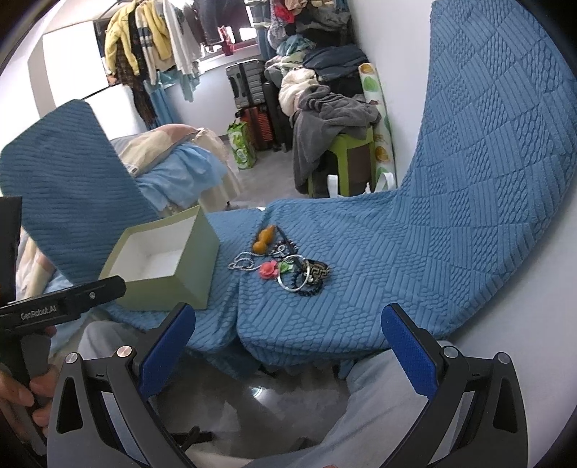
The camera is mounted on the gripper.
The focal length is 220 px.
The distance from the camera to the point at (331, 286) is 37.4 centimetres.
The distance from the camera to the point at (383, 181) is 62.5 centimetres.
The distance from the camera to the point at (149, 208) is 58.4 centimetres.
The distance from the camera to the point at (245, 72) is 132.0 centimetres.
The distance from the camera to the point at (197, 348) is 33.4 centimetres.
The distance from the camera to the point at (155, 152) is 62.3 centimetres.
